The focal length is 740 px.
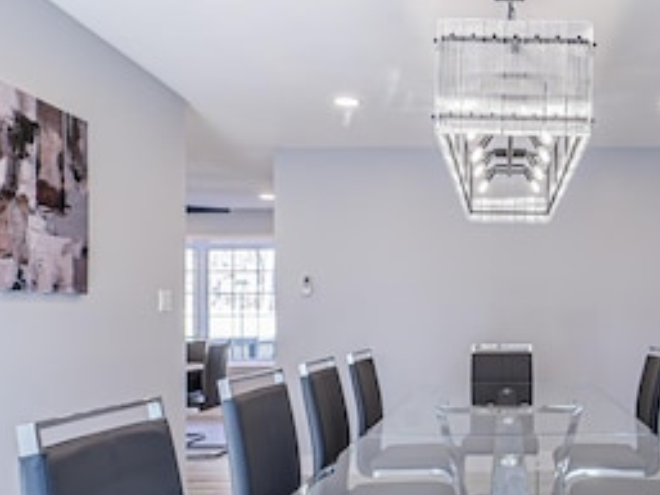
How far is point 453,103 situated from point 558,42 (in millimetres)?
357

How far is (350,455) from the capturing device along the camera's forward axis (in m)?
2.54

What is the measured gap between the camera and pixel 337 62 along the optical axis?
3.58m

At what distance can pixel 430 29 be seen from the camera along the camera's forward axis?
308 cm

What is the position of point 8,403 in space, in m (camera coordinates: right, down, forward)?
(-1.06, 0.56, 2.88)

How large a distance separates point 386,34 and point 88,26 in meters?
1.20

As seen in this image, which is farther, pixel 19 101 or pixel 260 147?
pixel 260 147

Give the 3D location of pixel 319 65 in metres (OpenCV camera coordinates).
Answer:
(-0.01, -0.83, 3.64)

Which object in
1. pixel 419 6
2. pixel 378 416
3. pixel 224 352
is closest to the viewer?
pixel 419 6

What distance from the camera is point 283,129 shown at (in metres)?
4.93

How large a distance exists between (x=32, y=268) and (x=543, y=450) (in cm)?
196

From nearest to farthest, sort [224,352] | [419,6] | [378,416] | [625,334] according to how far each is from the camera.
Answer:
[419,6]
[378,416]
[625,334]
[224,352]

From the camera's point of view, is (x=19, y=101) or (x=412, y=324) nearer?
(x=19, y=101)

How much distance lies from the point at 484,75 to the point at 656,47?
1320 mm

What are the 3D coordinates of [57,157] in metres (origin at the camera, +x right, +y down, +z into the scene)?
(-0.98, -0.32, 3.23)

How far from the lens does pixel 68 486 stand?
1292 millimetres

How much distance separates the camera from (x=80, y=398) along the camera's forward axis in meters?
3.33

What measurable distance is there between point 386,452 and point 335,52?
69.0 inches

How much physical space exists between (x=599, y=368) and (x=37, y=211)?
3.56 m

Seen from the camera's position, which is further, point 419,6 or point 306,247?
point 306,247

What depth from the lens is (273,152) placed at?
18.4 feet

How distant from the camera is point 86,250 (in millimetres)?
3411

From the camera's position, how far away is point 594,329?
493 centimetres
